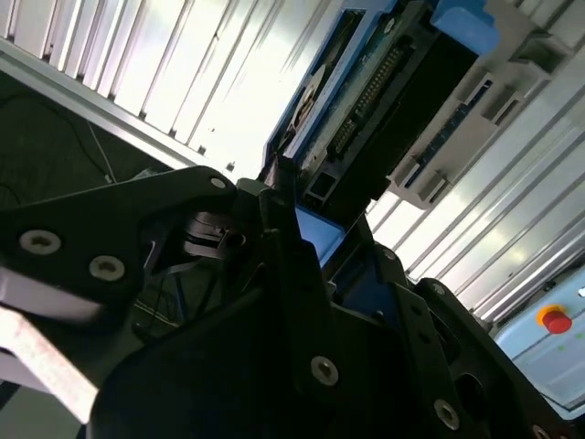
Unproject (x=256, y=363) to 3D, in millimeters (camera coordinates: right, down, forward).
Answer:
(-6, 27, 68)

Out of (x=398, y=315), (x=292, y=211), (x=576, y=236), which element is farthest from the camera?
(x=576, y=236)

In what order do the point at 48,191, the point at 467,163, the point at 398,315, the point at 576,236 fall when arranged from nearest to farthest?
the point at 398,315 → the point at 467,163 → the point at 576,236 → the point at 48,191

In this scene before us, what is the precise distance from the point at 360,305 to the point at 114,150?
144.9 centimetres

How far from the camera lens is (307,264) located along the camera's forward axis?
89mm

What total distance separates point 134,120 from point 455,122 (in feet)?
1.202

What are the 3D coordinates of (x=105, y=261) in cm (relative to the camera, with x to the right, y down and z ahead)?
(-3.5, 0.8, 6.8)

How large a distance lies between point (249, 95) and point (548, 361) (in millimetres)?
550

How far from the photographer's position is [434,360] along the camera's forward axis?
8.0cm

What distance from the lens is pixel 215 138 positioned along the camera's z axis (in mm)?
440

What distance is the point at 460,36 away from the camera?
0.099 meters

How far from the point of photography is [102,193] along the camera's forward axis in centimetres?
8.3

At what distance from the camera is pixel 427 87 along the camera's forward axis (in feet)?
0.352

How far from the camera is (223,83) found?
0.410 metres

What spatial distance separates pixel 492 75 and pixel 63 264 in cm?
40.6

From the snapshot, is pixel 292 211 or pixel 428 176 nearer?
pixel 292 211

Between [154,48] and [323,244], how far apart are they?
371 millimetres

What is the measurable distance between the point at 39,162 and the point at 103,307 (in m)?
1.661

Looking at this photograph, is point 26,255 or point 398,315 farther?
point 398,315

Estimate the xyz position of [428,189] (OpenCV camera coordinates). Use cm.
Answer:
(16.1, -3.3, 42.5)

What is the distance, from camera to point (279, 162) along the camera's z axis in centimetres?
14.5

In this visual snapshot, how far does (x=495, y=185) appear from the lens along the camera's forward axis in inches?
17.28

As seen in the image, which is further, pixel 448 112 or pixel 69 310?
pixel 448 112
